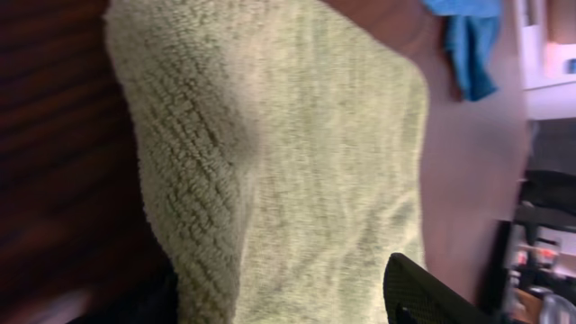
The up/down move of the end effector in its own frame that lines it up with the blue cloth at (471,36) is 5.6 cm up.
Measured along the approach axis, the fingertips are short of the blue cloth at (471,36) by 28.6 cm.
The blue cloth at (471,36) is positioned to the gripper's right.
